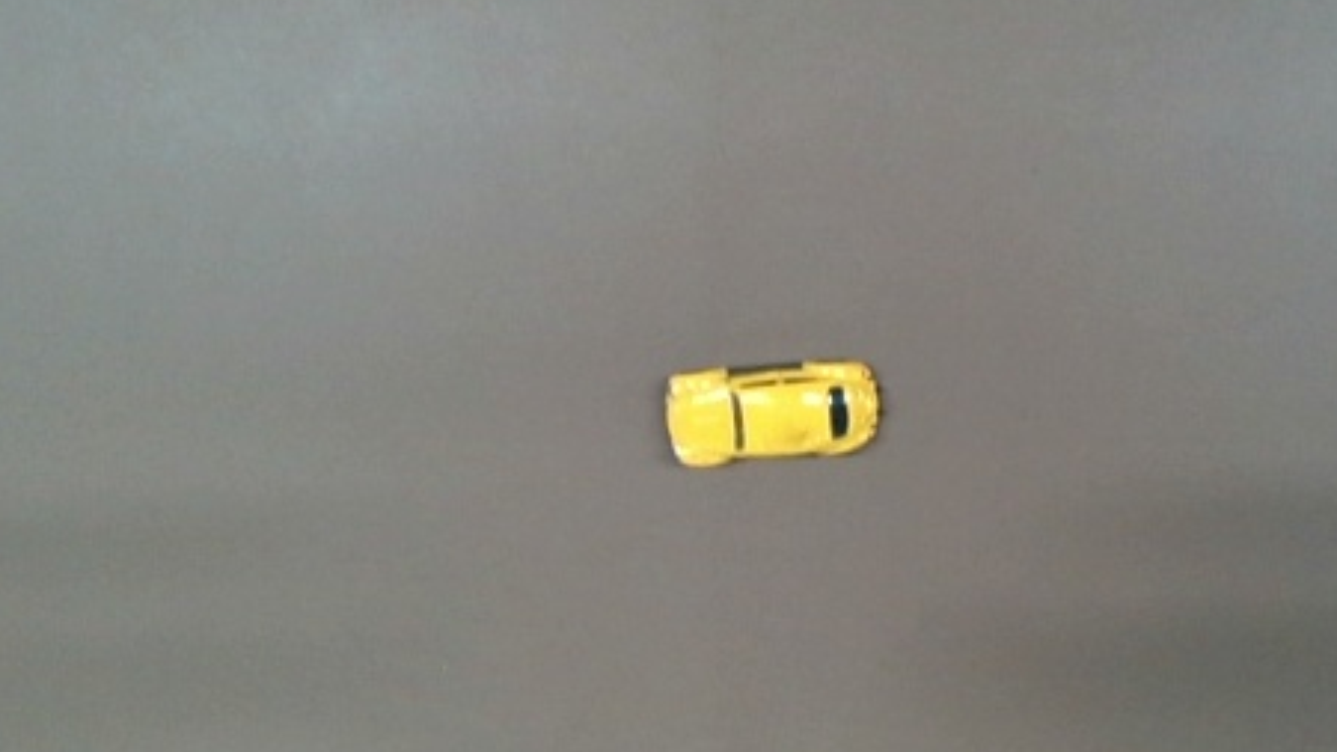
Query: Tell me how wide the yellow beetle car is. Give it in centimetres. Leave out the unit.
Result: 4.6
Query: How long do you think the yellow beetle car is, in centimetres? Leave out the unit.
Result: 10.6
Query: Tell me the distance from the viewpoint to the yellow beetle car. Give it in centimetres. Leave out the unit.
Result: 56.2
